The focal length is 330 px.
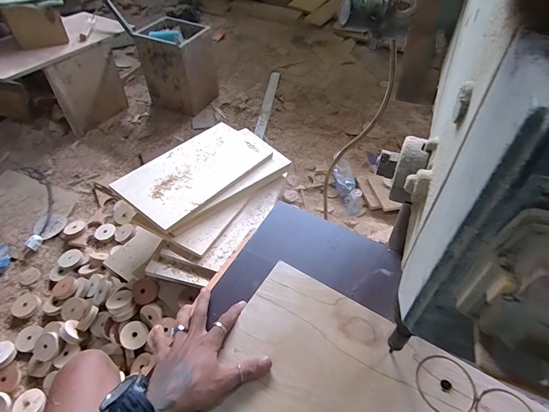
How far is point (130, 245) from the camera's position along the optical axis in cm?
98.3

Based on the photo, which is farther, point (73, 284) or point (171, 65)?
point (171, 65)

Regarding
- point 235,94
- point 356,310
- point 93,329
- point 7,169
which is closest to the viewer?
point 356,310

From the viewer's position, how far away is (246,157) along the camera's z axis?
40.85 inches

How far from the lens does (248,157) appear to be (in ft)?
3.407

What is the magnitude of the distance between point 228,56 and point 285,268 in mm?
1733

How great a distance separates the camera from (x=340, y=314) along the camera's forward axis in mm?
449

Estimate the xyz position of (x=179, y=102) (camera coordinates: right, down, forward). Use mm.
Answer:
(-422, -460, 1483)

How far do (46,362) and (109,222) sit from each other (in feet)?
1.459

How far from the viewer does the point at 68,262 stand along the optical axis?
1.000 metres

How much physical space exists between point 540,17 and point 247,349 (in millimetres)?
410

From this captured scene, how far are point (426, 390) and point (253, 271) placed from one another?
10.49 inches

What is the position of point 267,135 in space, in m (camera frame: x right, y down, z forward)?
(-0.031, -0.315, 1.485)

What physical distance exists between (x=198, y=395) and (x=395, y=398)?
221 millimetres

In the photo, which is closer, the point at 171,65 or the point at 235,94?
the point at 171,65

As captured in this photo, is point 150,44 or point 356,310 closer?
point 356,310

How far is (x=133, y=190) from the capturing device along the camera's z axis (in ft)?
2.867

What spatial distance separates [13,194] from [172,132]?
0.629 metres

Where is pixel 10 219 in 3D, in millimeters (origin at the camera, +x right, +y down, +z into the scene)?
(-901, 44, 1137)

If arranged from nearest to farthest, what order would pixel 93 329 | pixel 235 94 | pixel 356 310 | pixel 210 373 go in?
pixel 210 373 < pixel 356 310 < pixel 93 329 < pixel 235 94

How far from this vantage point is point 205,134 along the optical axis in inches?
42.86

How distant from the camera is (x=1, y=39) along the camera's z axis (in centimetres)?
136.7

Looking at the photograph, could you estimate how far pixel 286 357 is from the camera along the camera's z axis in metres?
0.414
